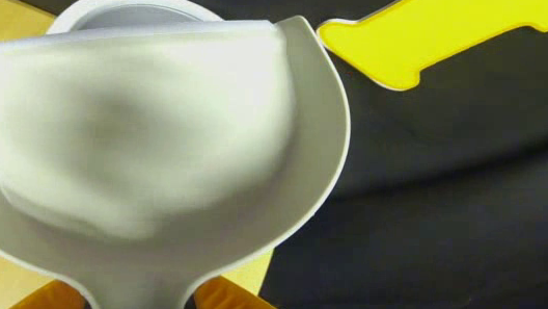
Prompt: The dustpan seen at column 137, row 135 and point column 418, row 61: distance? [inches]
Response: 13.6 inches

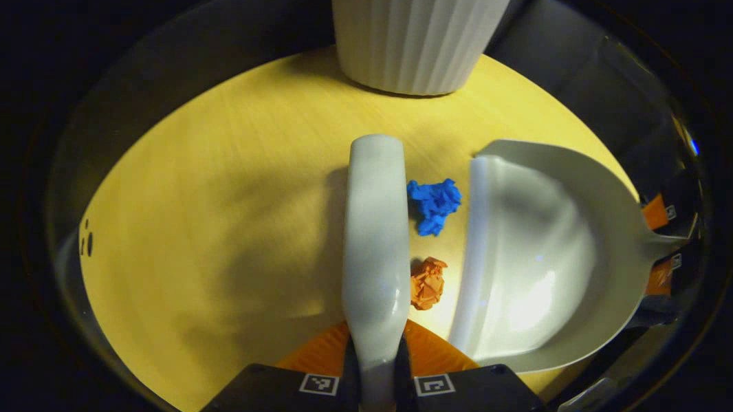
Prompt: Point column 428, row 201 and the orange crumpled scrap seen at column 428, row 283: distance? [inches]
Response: 2.8 inches

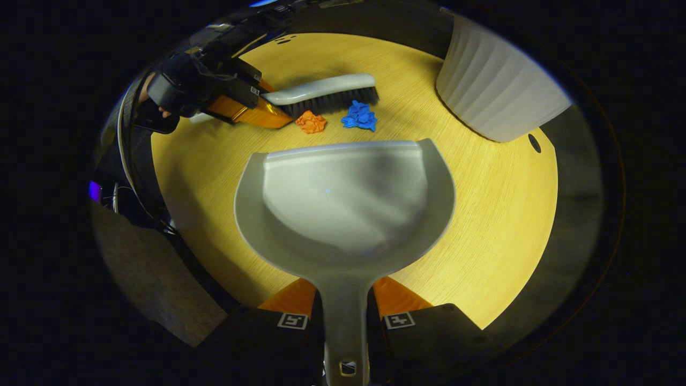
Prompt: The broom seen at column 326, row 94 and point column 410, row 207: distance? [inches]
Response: 7.6 inches

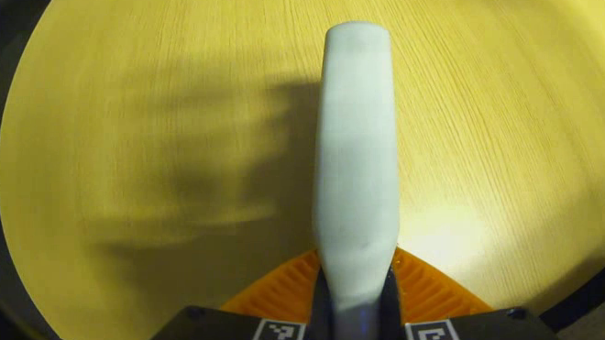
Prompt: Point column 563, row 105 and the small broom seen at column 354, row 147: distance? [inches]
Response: 10.5 inches

